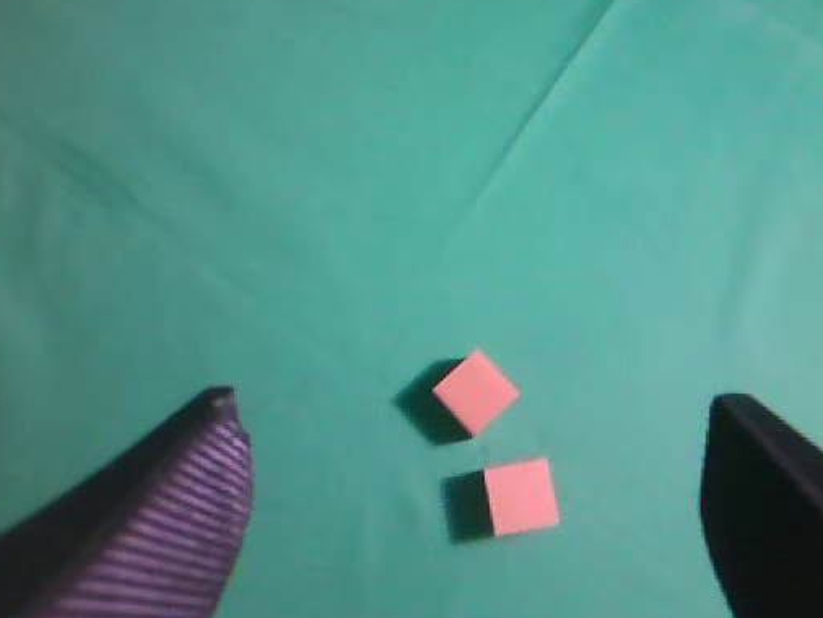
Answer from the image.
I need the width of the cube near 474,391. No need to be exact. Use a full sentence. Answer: The cube near 474,391 has a width of 3 cm.
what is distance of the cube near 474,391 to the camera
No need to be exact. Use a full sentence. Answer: From where the picture was taken, the cube near 474,391 is about 38 cm away.
